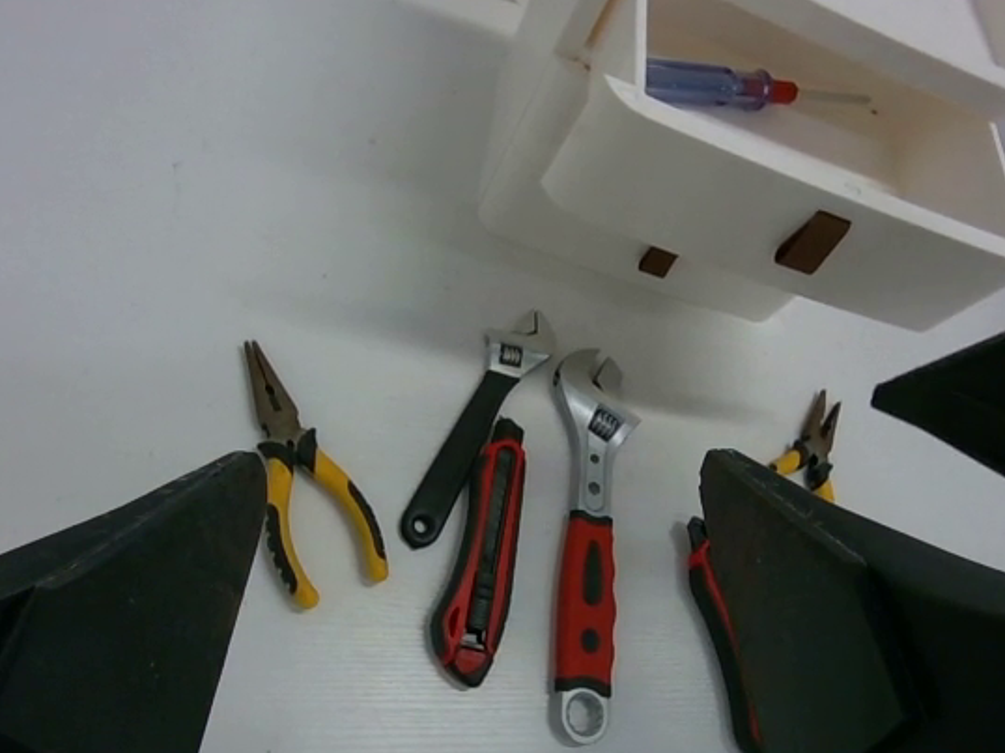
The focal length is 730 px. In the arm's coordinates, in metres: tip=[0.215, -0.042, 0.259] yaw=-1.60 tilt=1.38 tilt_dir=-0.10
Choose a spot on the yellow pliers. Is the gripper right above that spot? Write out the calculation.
Yellow pliers: at (290, 445)
Spot straight below the gripper: (324, 649)
Error right in the image ≈ -0.032 m
Error up in the image ≈ 0.107 m
Image right, in the arm's axes = (cos(yaw), sin(yaw)) = (cos(-1.60), sin(-1.60)) = (-0.029, -1.000)
Image up, in the arm's axes = (-sin(yaw), cos(yaw)) = (1.000, -0.029)
Move = error right * image right + error up * image up = -0.032 * (-0.029, -1.000) + 0.107 * (1.000, -0.029) = (0.108, 0.029) m
New position = tip + move = (0.215, -0.042) + (0.108, 0.029) = (0.323, -0.013) m
Distance to move = sqrt(0.108^2 + 0.029^2) = 0.112 m
Lined up (within 0.02 m)? 0.112 >= 0.02, so no
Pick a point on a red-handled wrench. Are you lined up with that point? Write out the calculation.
Red-handled wrench: at (602, 423)
Spot straight below the gripper: (324, 649)
Error right in the image ≈ 0.166 m
Error up in the image ≈ 0.152 m
Image right, in the arm's axes = (cos(yaw), sin(yaw)) = (cos(-1.60), sin(-1.60)) = (-0.029, -1.000)
Image up, in the arm's axes = (-sin(yaw), cos(yaw)) = (1.000, -0.029)
Move = error right * image right + error up * image up = 0.166 * (-0.029, -1.000) + 0.152 * (1.000, -0.029) = (0.147, -0.170) m
New position = tip + move = (0.215, -0.042) + (0.147, -0.170) = (0.362, -0.212) m
Distance to move = sqrt(0.147^2 + (-0.170)^2) = 0.225 m
Lined up (within 0.02 m)? 0.225 >= 0.02, so no
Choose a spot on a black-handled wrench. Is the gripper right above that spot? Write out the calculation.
Black-handled wrench: at (518, 348)
Spot straight below the gripper: (324, 649)
Error right in the image ≈ 0.106 m
Error up in the image ≈ 0.199 m
Image right, in the arm's axes = (cos(yaw), sin(yaw)) = (cos(-1.60), sin(-1.60)) = (-0.029, -1.000)
Image up, in the arm's axes = (-sin(yaw), cos(yaw)) = (1.000, -0.029)
Move = error right * image right + error up * image up = 0.106 * (-0.029, -1.000) + 0.199 * (1.000, -0.029) = (0.196, -0.112) m
New position = tip + move = (0.215, -0.042) + (0.196, -0.112) = (0.411, -0.154) m
Distance to move = sqrt(0.196^2 + (-0.112)^2) = 0.226 m
Lined up (within 0.02 m)? 0.226 >= 0.02, so no
